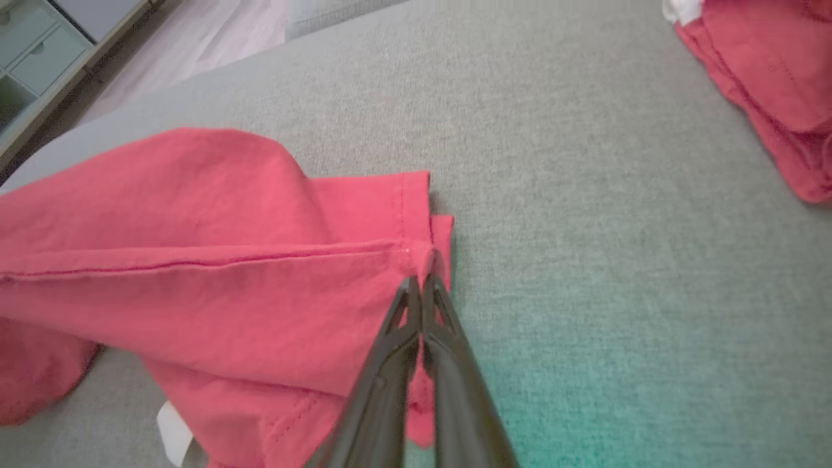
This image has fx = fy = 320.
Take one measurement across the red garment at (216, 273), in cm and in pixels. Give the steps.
Physical size ~ 12.7 cm
Edges: (186, 422), (246, 133)
Size in the image = sqrt((246 - 186)**2 + (422 - 133)**2) = 295 px
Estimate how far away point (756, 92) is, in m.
0.126
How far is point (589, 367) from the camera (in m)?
0.107
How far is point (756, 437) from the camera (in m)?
0.088
